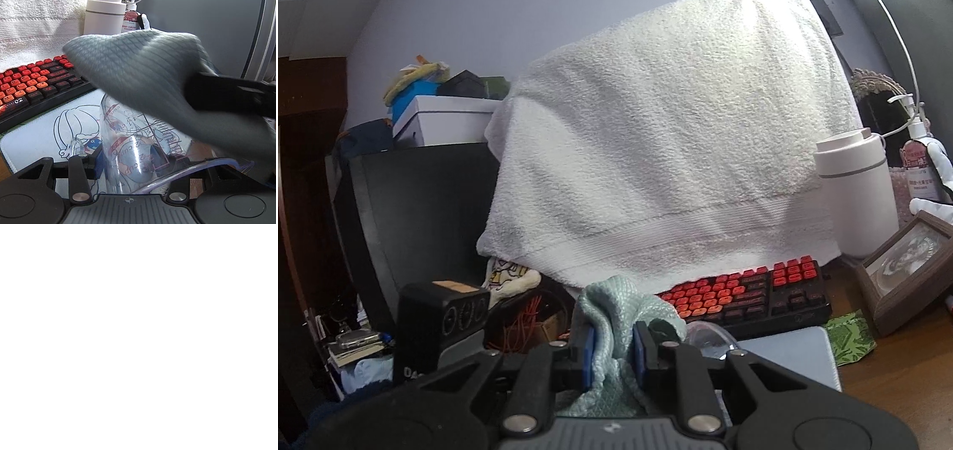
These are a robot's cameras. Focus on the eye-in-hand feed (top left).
Which of these two is further from the camera: the point at (63, 94), the mouse mat at (42, 133)?
[A] the point at (63, 94) [B] the mouse mat at (42, 133)
[A] the point at (63, 94)
i need the depth for the point at (87, 114)
[A] 58 millimeters [B] 109 millimeters [C] 205 millimeters
[C] 205 millimeters
Now determine: the point at (168, 205) or the point at (65, 94), which is farther from the camera?
[A] the point at (168, 205) [B] the point at (65, 94)
[B] the point at (65, 94)
Find the depth of the point at (93, 105).
[A] 156 millimeters [B] 221 millimeters
[B] 221 millimeters
Find the distance between the mouse mat at (42, 133) and the point at (65, 94).
[A] 68 millimeters [B] 46 millimeters
[A] 68 millimeters
State how much farther from the camera the point at (26, 98) is than the point at (44, 163).
[A] 91 millimeters [B] 46 millimeters
[A] 91 millimeters
Straight-line distance, the point at (93, 105) to the point at (168, 205)?
[A] 112 millimeters [B] 188 millimeters [C] 67 millimeters [D] 40 millimeters
[B] 188 millimeters
